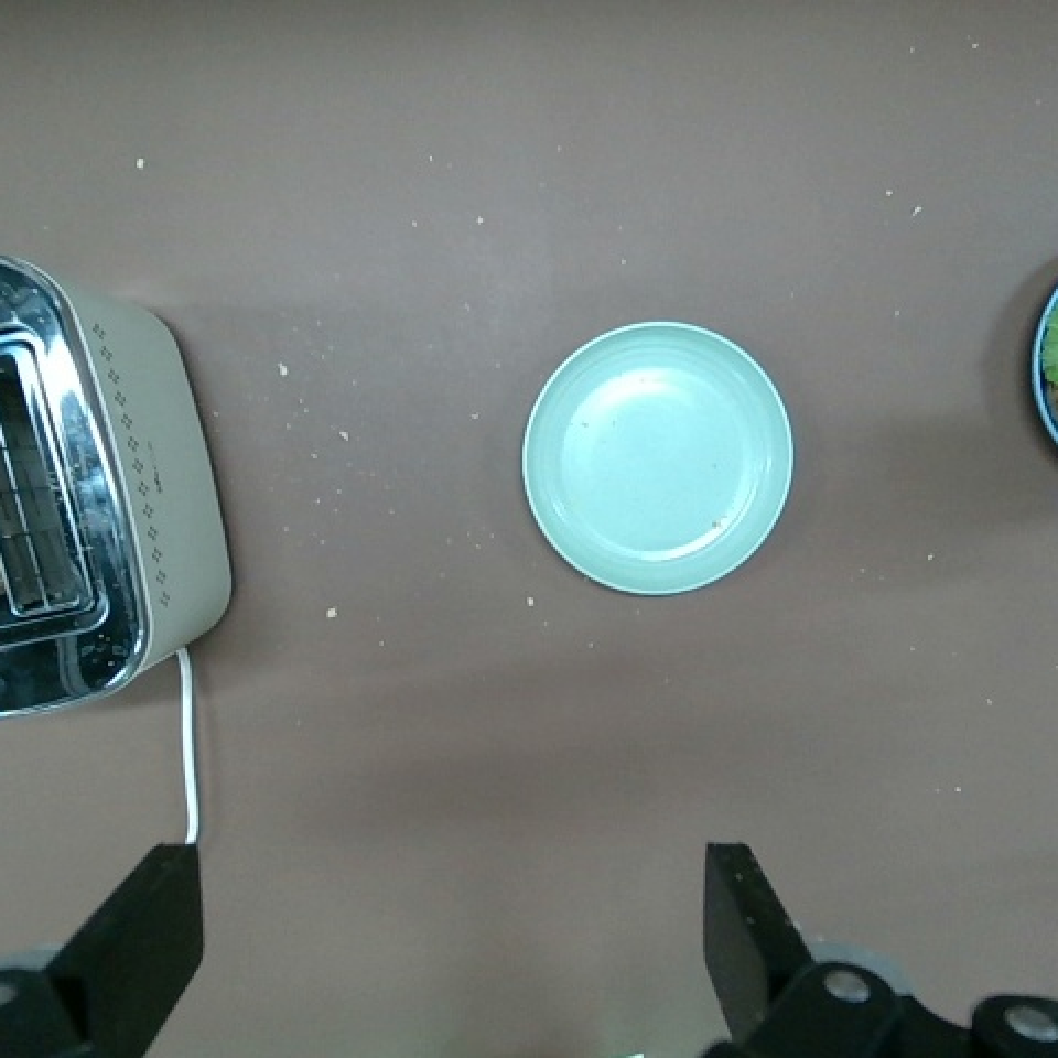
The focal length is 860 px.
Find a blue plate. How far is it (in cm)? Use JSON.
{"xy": [657, 450], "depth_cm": 63.6}
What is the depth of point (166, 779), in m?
0.660
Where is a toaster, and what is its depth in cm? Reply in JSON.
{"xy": [49, 380], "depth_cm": 44.9}
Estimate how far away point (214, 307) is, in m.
0.621
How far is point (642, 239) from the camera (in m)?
0.624
